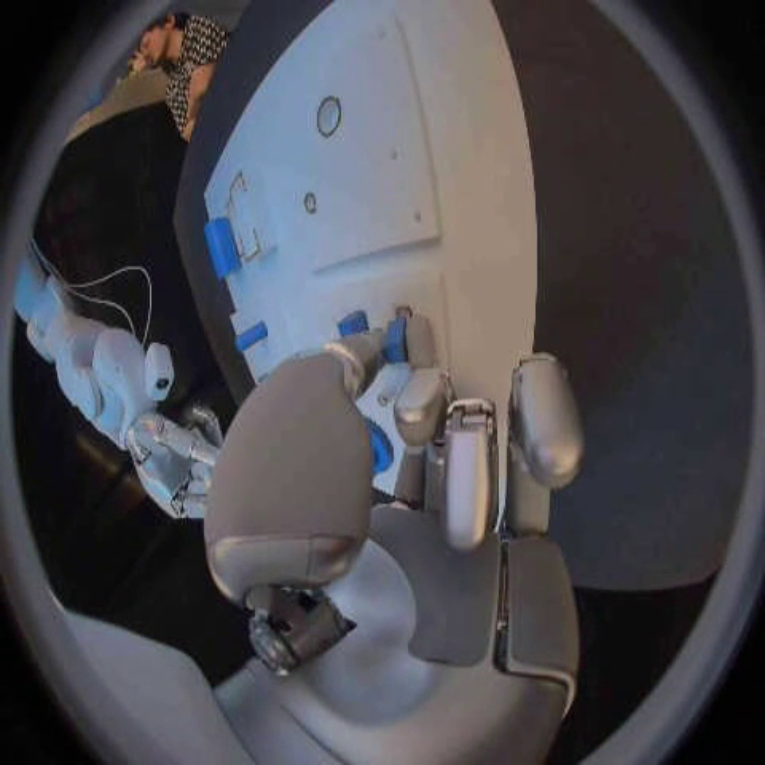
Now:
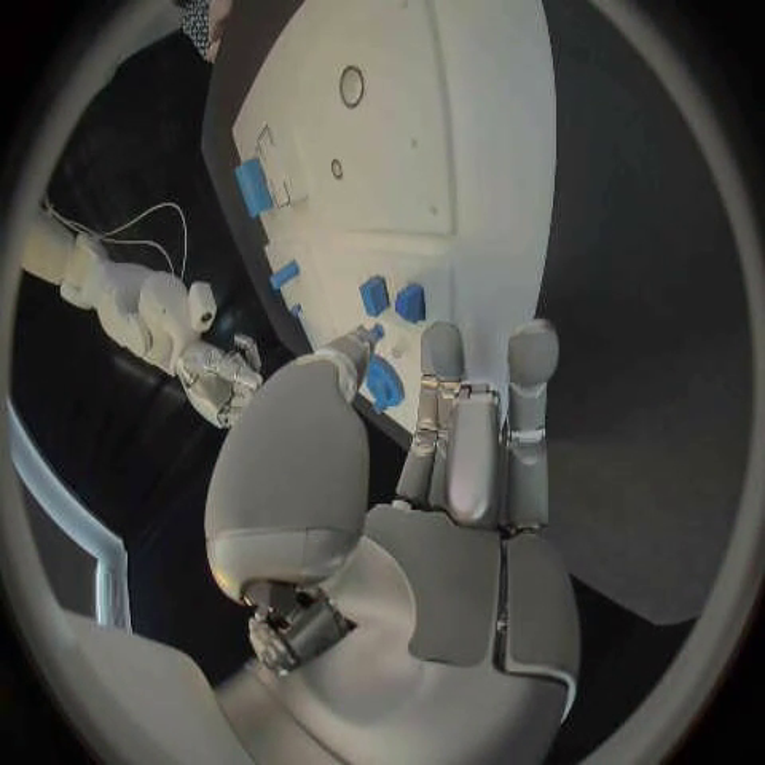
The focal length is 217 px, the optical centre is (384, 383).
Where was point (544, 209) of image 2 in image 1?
[524, 191]
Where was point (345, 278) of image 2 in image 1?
[318, 326]
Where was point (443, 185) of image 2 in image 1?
[425, 189]
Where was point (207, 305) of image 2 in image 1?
[165, 370]
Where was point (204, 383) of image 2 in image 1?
[157, 460]
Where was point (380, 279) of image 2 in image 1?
[359, 313]
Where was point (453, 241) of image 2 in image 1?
[439, 247]
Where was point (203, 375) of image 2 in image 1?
[155, 449]
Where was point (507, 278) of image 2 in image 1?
[500, 270]
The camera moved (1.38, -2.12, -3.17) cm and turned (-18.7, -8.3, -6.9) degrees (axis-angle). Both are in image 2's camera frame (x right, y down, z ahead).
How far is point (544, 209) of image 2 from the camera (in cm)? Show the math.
In image 1: (524, 191)
Lens distortion: too large to triangulate
Estimated depth ≈ 7.0 cm
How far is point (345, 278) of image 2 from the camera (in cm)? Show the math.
In image 1: (318, 326)
Lens distortion: too large to triangulate
Estimated depth ≈ 19.7 cm
